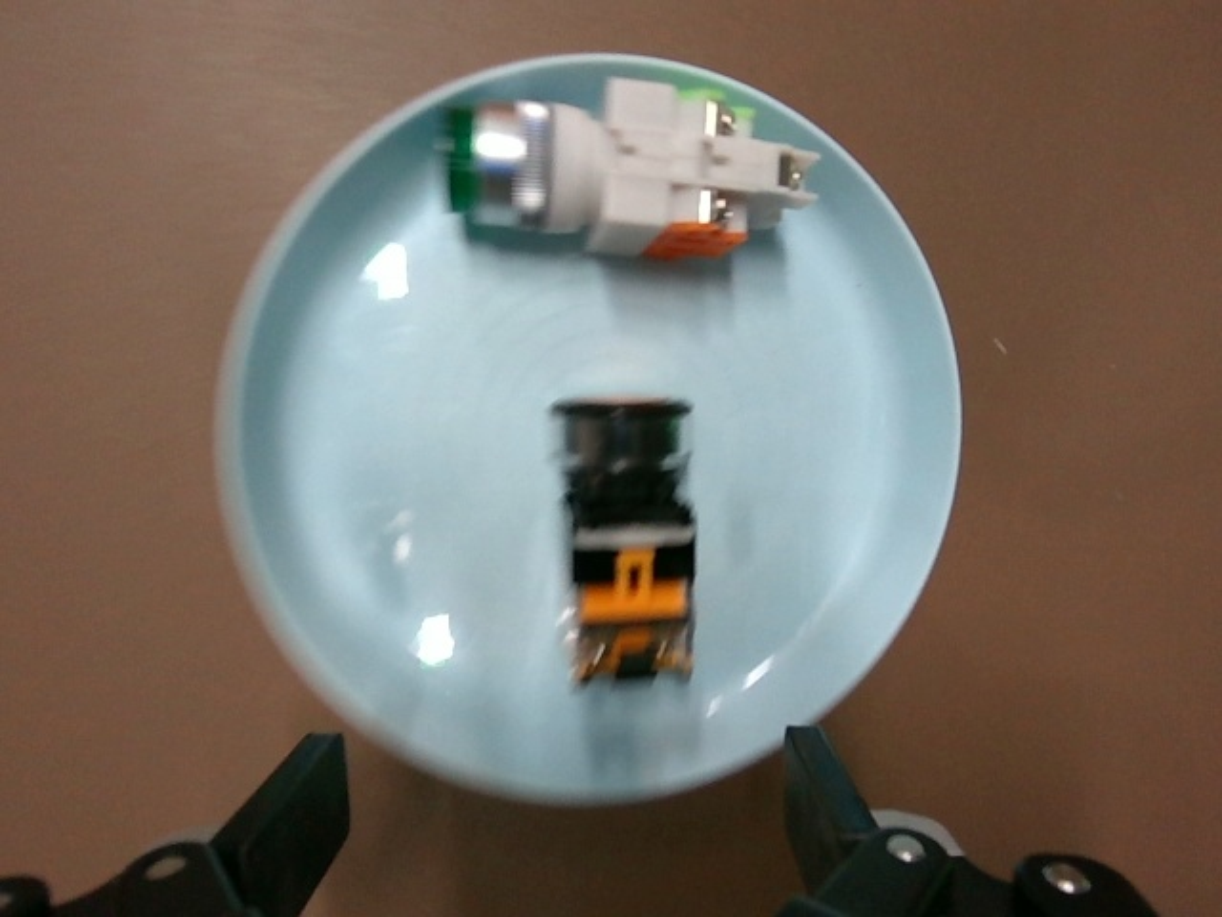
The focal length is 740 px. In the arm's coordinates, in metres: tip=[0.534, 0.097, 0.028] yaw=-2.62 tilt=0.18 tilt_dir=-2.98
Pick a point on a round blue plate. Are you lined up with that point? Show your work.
Round blue plate: at (405, 344)
Where the gripper would land: (555, 673)
Offset right in the picture ≈ -0.034 m
Offset up in the picture ≈ 0.090 m
Picture right, in the arm's axes = (cos(yaw), sin(yaw)) = (cos(-2.62), sin(-2.62)) = (-0.867, -0.498)
Picture up, in the arm's axes = (-sin(yaw), cos(yaw)) = (0.498, -0.867)
Move = offset right × picture right + offset up × picture up = -0.034 × (-0.867, -0.498) + 0.090 × (0.498, -0.867) = (0.074, -0.061) m
Target = tip + move = (0.534, 0.097) + (0.074, -0.061) = (0.608, 0.036) m
Distance to move = √(0.074² + (-0.061)²) = 0.096 m
Lined up (within 0.02 m)? 0.096 ≥ 0.02, so no
